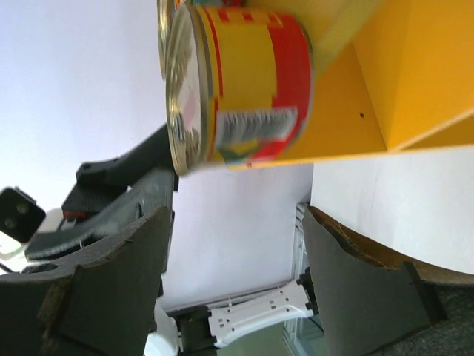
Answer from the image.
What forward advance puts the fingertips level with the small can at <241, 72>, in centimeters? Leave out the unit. 1.0
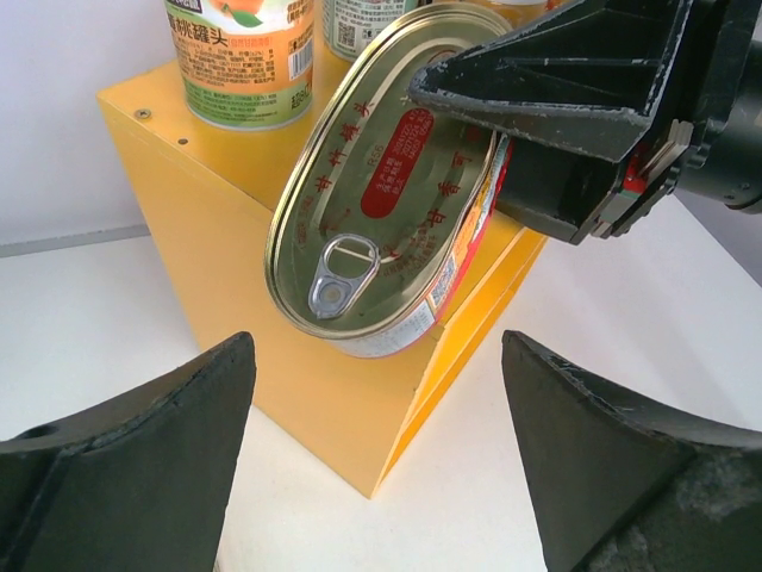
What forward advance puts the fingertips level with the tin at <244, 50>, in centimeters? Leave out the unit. 14.9
